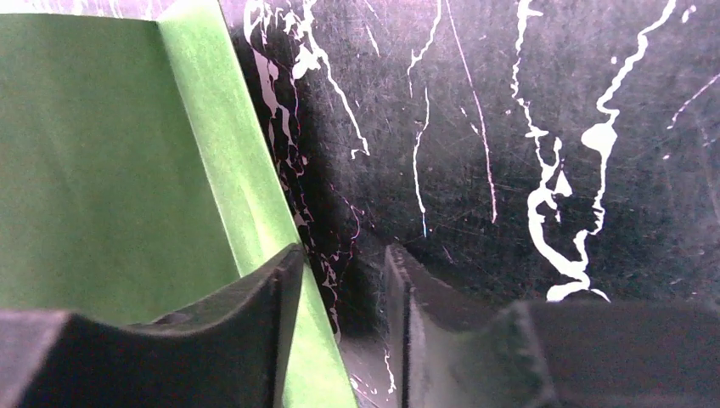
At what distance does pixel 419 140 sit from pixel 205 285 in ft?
0.41

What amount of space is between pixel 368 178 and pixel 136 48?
122 millimetres

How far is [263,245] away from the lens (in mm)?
184

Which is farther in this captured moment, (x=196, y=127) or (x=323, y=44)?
(x=196, y=127)

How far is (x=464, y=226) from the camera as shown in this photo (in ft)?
0.42

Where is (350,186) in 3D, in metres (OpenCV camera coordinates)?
(-0.005, -0.009, 0.161)

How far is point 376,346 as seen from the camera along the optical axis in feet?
0.64

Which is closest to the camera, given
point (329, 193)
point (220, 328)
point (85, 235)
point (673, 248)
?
point (220, 328)

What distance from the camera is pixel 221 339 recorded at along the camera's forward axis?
0.07 m

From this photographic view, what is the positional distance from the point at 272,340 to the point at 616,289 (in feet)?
0.31

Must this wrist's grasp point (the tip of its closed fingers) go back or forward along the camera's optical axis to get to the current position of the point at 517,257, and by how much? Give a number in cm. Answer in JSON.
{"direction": "back", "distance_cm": 3.2}

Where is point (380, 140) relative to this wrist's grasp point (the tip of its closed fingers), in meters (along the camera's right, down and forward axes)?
(0.015, -0.043, -0.010)

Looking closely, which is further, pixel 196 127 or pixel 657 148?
pixel 196 127

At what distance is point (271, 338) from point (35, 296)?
8.9cm

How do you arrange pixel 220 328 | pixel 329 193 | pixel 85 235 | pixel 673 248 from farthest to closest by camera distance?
1. pixel 329 193
2. pixel 85 235
3. pixel 673 248
4. pixel 220 328

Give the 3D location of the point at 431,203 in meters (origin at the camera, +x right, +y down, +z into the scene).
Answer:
(0.026, -0.002, 0.133)

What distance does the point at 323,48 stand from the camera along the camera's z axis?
5.61 inches

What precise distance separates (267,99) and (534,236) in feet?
0.45

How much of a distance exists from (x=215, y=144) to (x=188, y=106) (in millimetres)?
23

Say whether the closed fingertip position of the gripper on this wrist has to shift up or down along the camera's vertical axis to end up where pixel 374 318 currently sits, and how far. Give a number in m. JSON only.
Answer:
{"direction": "down", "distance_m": 0.038}

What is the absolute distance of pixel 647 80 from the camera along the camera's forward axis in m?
0.08

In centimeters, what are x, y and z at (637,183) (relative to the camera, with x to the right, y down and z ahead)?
(6.6, -0.6, 8.7)

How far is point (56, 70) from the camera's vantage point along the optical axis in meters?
0.14

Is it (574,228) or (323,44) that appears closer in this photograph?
(574,228)

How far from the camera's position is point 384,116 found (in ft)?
0.44

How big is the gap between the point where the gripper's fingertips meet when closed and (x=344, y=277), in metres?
0.05

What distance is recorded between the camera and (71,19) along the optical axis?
14.5 cm
